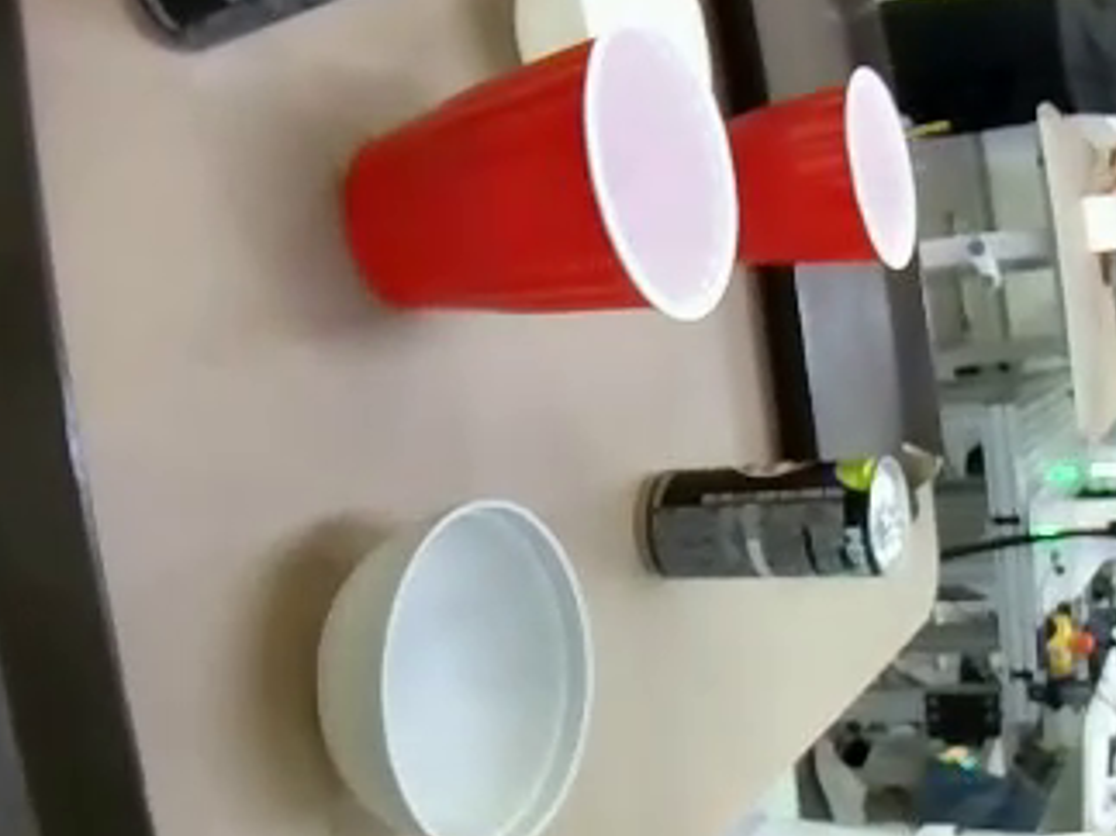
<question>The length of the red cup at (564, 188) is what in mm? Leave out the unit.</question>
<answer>130</answer>
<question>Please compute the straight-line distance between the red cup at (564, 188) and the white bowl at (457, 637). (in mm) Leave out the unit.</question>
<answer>171</answer>
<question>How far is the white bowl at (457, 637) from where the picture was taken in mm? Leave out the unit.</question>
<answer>447</answer>
